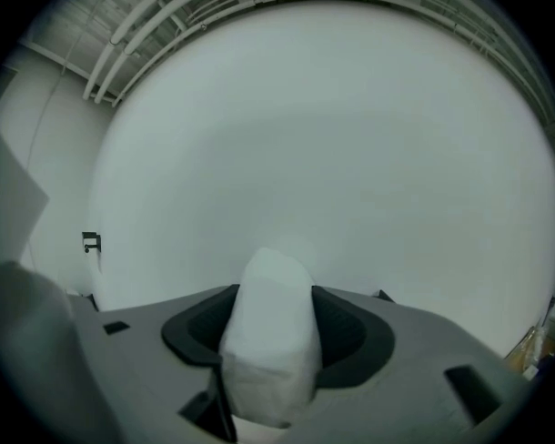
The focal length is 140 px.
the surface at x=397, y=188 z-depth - 17.3 cm
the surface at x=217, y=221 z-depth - 20.1 cm
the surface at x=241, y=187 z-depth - 19.9 cm
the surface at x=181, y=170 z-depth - 21.8 cm
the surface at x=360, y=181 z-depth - 17.9 cm
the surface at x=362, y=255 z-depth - 17.4 cm
